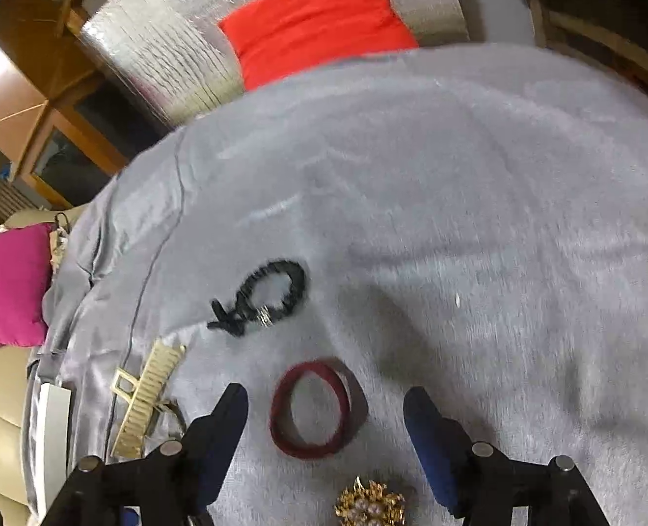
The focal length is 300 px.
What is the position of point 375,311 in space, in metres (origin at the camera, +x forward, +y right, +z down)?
(0.175, 0.030, 0.028)

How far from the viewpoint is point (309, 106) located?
0.443 metres

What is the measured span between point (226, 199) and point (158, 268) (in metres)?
0.131

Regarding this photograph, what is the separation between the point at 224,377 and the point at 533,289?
0.705 feet

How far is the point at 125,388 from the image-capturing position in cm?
26.5

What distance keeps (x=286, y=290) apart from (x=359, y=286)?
0.059 m

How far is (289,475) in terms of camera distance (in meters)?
0.138

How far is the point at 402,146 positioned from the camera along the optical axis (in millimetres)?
265

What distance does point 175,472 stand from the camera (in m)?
0.059

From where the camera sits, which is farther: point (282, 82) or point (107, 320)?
point (282, 82)

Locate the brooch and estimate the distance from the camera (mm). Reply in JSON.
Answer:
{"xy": [370, 510], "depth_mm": 103}

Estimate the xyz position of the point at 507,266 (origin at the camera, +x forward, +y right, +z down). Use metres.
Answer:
(0.156, 0.109, -0.002)

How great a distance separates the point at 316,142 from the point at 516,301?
0.289 metres

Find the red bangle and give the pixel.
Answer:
[310, 446]

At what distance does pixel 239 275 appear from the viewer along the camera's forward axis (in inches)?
10.32

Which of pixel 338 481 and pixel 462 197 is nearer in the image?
pixel 338 481

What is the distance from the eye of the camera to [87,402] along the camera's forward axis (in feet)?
0.917

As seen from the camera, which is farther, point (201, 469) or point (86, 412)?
point (86, 412)

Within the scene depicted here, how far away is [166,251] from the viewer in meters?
0.385
